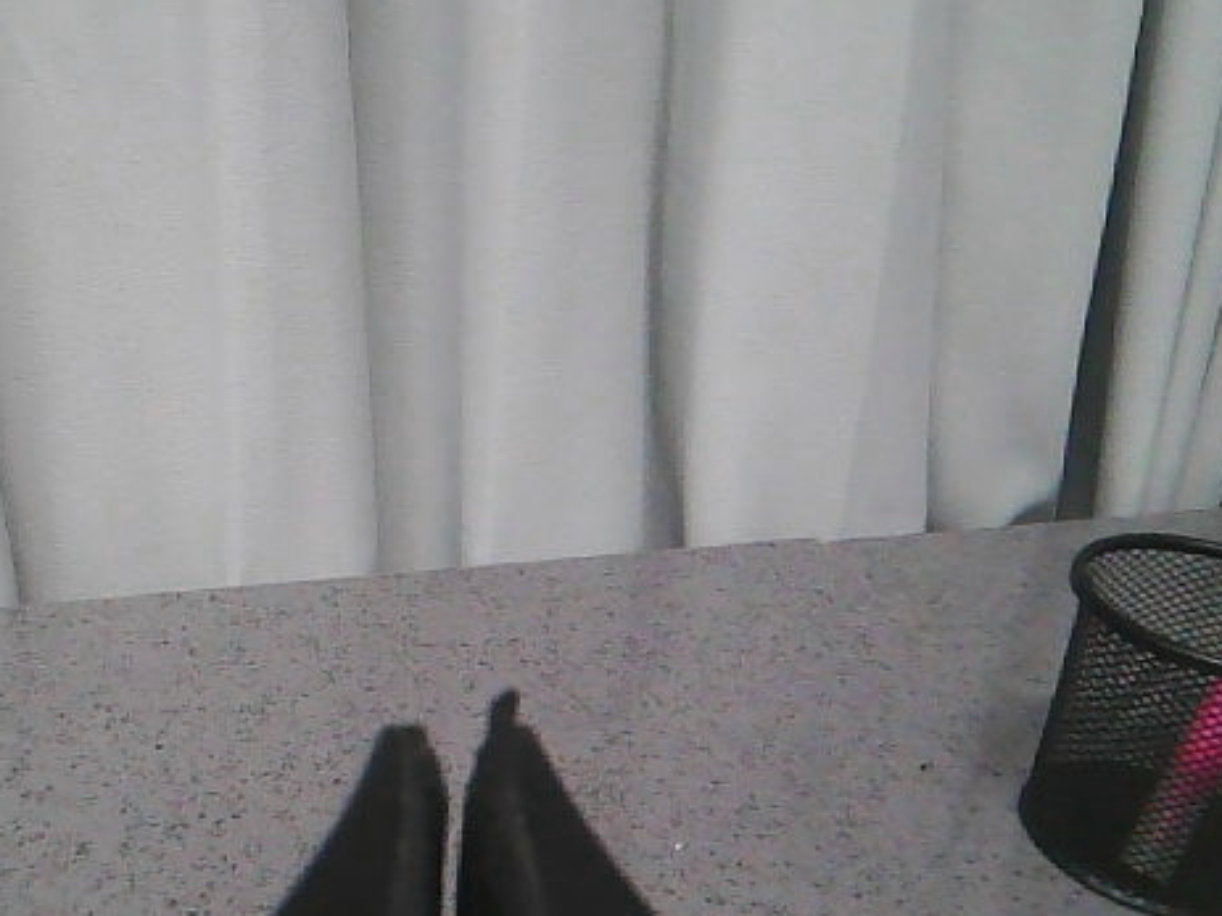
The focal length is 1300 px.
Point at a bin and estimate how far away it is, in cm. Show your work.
Position in the image: (1104, 743)
Edges: (1139, 910), (1220, 544)
Apparent size = √((1220 - 1139)² + (910 - 544)²) = 375 px
True size ≈ 12.3 cm
Depth = focal length · true size / apparent size = 1300 · 12.3 / 375 = 42.6 cm
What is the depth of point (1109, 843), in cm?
42.5
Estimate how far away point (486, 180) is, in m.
0.548
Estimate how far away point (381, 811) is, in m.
0.093
